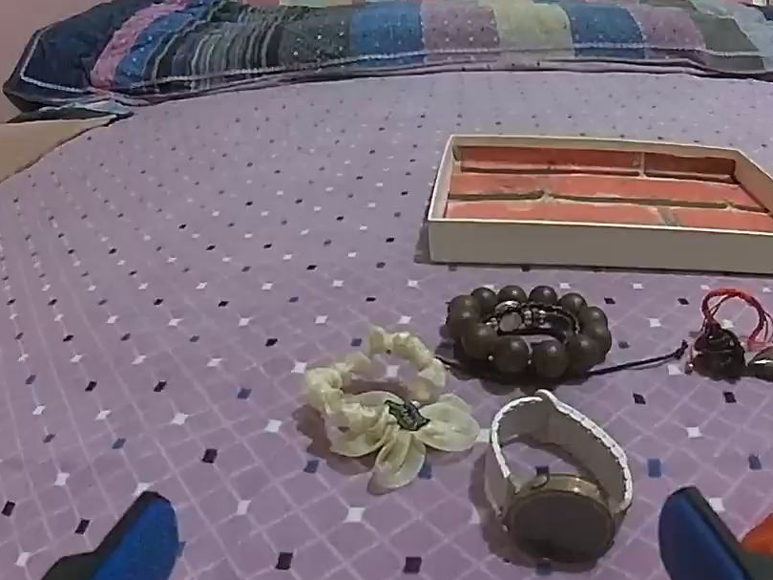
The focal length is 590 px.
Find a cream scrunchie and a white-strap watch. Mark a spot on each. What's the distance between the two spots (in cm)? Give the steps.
Cream scrunchie: pixel (390, 423), depth ≈ 26.7 cm
White-strap watch: pixel (557, 485), depth ≈ 20.7 cm
Gap in the image plane ≈ 6.5 cm
Depth gap = 26.7 - 20.7 = 6.0 cm
Straight-line distance = sqrt(gap in the image plane^2 + depth gap^2) = sqrt(6.5^2 + 6.0^2) = 8.8 cm
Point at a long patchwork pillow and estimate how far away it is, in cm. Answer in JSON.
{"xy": [433, 41], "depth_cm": 117.5}
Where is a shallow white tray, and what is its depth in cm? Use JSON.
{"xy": [624, 251], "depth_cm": 41.1}
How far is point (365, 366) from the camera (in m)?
0.310
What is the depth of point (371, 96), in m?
1.009
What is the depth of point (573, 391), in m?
0.300
